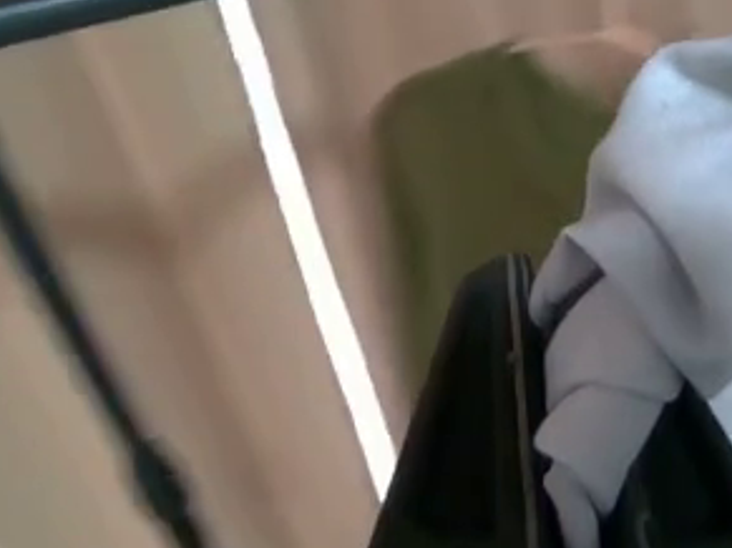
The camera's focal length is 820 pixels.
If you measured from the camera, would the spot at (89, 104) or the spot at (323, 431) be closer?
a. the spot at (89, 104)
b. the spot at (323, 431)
a

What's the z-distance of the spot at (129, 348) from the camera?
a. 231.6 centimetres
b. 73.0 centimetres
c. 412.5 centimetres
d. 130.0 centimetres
b

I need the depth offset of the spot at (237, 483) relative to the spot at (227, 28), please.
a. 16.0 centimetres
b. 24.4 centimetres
b

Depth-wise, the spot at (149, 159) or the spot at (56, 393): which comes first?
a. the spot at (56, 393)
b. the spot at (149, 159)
b

